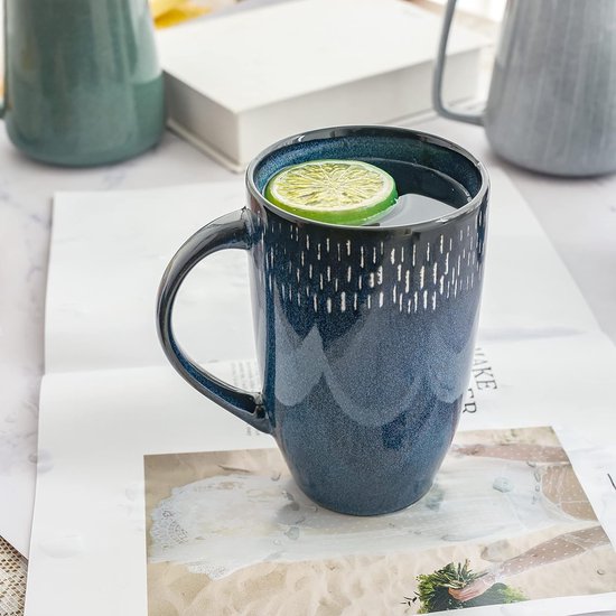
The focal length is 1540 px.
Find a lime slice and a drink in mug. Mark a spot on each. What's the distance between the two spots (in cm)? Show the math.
Lime slice: pixel (333, 190), depth ~ 56.9 cm
Drink in mug: pixel (356, 318), depth ~ 53.8 cm
Offset in the image plane ~ 4.8 cm
Depth offset = 56.9 - 53.8 = 3.1 cm
Straight-line distance = sqrt(offset in the image plane**2 + depth offset**2) = sqrt(4.8**2 + 3.1**2) = 5.7 cm
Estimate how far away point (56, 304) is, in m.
0.738
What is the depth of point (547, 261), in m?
0.770
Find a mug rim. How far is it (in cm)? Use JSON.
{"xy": [366, 131], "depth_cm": 59.0}
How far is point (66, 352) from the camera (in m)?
0.699
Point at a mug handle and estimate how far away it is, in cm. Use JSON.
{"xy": [166, 299], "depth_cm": 56.8}
